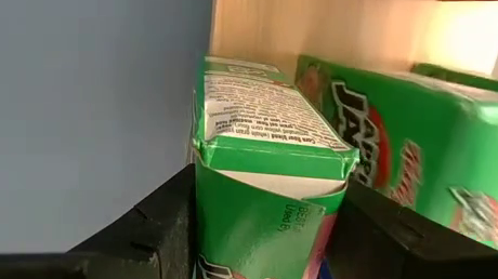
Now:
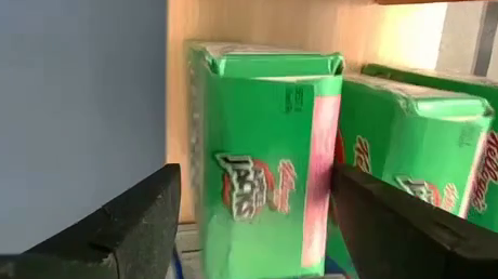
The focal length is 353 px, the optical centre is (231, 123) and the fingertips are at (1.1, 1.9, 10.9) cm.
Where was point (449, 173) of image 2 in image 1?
out of view
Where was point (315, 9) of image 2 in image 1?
[369, 2]
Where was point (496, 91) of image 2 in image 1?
out of view
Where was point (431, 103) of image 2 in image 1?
[497, 107]
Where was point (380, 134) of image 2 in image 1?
[435, 139]
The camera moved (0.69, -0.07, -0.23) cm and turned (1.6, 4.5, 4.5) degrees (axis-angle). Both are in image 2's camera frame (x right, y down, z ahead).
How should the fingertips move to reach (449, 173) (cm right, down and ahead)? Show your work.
Same point in image 1: out of view, so can't triangulate
Estimated depth ≈ 11.9 cm
Right of the camera ≈ 7.5 cm
Down from the camera ≈ 1.7 cm
Offset = (right, down, depth) - fingertips = (7.5, 1.7, 11.9) - (1.1, 1.9, 10.9) = (6.4, -0.2, 1.0) cm
Between the fingers? no
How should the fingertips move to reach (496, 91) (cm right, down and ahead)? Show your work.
Same point in image 1: out of view, so can't triangulate
Estimated depth ≈ 15.0 cm
Right of the camera = (x - centre x) * depth / focal length = (496 - 231) * 15.0 / 353 = 11.3 cm
Down from the camera = (y - centre y) * depth / focal length = (91 - 123) * 15.0 / 353 = -1.4 cm
Offset = (right, down, depth) - fingertips = (11.3, -1.4, 15.0) - (1.1, 1.9, 10.9) = (10.2, -3.3, 4.1) cm
Between the fingers? no
